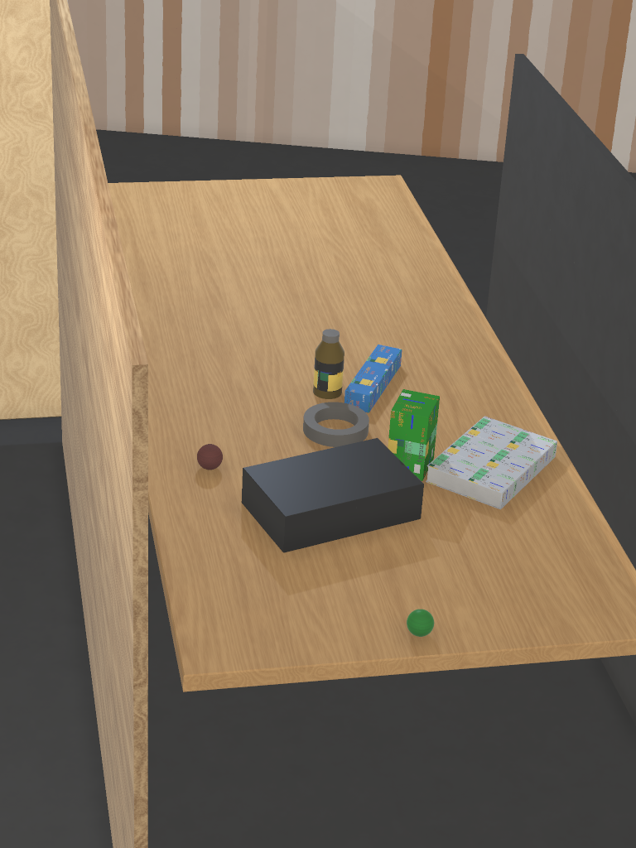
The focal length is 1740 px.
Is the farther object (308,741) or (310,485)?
(308,741)

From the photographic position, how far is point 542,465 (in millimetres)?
2918

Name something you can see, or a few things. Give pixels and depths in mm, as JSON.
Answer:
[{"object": "book", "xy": [491, 462], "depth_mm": 2876}, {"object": "box", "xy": [331, 494], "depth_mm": 2700}]

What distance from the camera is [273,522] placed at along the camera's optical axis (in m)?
2.684

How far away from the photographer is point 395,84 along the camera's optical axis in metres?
5.849

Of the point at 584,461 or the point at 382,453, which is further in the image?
the point at 584,461

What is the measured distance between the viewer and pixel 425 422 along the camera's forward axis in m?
2.819

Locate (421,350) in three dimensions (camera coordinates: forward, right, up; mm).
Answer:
(3273, 194, 138)

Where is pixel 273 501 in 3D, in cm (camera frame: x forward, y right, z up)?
(267.5, -6.8, -11.9)

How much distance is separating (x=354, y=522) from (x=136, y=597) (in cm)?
50.5

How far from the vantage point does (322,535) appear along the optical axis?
2.693 m

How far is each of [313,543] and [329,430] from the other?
31.6 centimetres

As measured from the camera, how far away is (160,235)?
3.663 m

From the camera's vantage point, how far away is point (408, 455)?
2858 millimetres

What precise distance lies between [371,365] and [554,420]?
2.594 ft

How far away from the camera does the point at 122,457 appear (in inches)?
93.19

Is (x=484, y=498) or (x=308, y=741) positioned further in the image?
(x=308, y=741)

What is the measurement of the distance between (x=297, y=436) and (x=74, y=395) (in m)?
0.735
